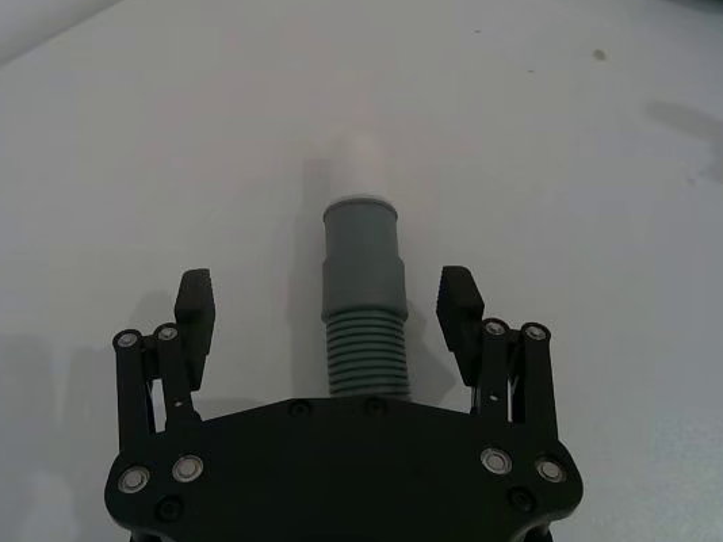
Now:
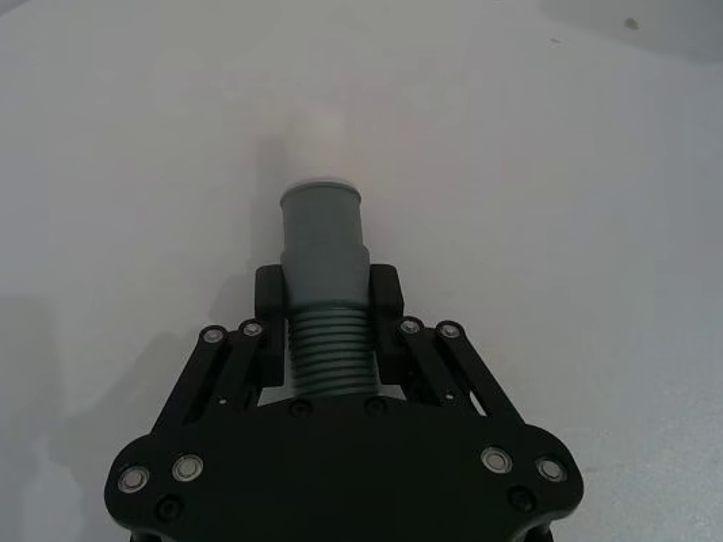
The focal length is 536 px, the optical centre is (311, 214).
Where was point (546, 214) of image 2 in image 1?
[523, 230]
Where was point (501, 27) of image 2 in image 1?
[480, 60]
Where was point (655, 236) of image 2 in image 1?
[625, 248]
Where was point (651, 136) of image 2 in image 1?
[620, 157]
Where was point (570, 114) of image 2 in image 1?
[545, 138]
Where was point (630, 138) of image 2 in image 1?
[600, 159]
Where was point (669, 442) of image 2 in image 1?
[640, 437]
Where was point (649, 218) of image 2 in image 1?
[618, 232]
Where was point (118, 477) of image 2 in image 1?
on the gripper
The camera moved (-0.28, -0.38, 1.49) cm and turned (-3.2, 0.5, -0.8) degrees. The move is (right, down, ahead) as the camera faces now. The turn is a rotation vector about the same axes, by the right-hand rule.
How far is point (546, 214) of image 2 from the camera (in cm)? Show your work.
In image 1: (523, 230)
Lens distortion: small
Corrected for the turn = (523, 230) rotated by (3.2, -0.5, 0.8) degrees = (518, 203)
Disparity in x = 518 - 546 = -28 px
Pixels from centre = 518 - 311 = 207 px
Depth = (focal length × move right - pixels from centre × move ahead) / disparity = (536 × (-0.28) - 207 × 1.49) / (-28) = (-150.08 - 308.43) / (-28) = -458.51 / (-28) = 16.4 cm
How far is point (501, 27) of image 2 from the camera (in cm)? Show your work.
In image 1: (480, 60)
Lens distortion: small
Corrected for the turn = (480, 60) rotated by (3.2, -0.5, 0.8) degrees = (480, 30)
Disparity in x = 480 - 501 = -21 px
Pixels from centre = 480 - 311 = 169 px
Depth = (focal length × move right - pixels from centre × move ahead) / disparity = (536 × (-0.28) - 169 × 1.49) / (-21) = (-150.08 - 251.81) / (-21) = -401.89 / (-21) = 19.1 cm
